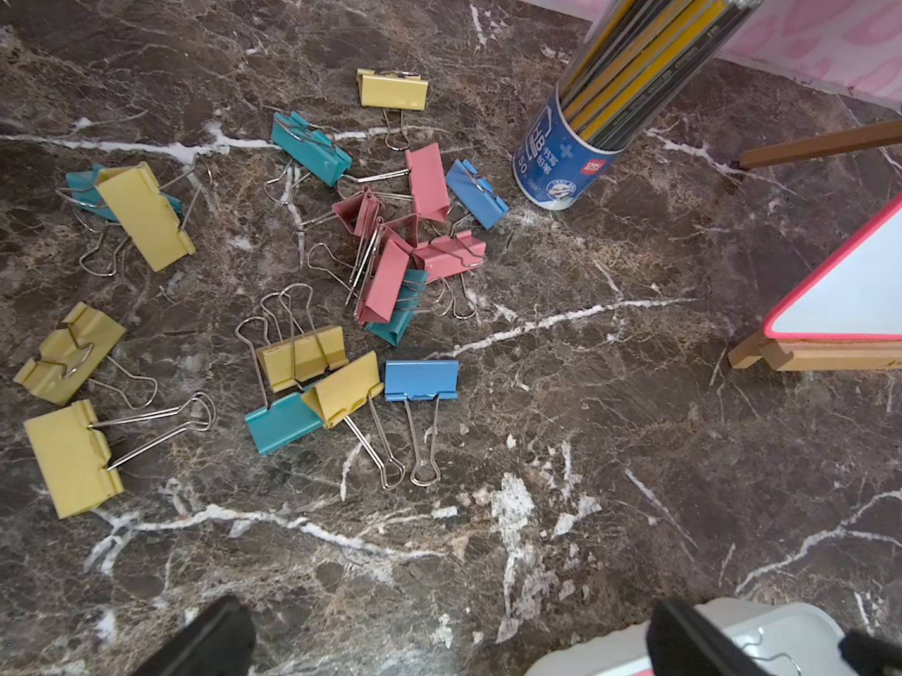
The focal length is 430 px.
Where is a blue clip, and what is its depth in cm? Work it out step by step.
Position in the image: (474, 191)
Opposite edges: (452, 165), (498, 219)
Size in pixels = sqrt((498 - 452)^2 + (219 - 165)^2) = 71 px
True size: about 5.2 cm
Depth = focal length * true size / size in pixels = 430 * 5.2 / 71 = 31.5 cm
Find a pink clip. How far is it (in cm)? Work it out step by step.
Position in the image: (427, 180)
Opposite edges: (420, 148), (435, 221)
Size in pixels = sqrt((435 - 420)^2 + (221 - 148)^2) = 75 px
True size: about 5.4 cm
Depth = focal length * true size / size in pixels = 430 * 5.4 / 75 = 31.0 cm
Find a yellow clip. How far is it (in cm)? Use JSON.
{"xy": [128, 188], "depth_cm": 22.5}
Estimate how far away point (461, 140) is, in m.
0.353
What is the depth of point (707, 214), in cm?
42.3
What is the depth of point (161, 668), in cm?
6.9
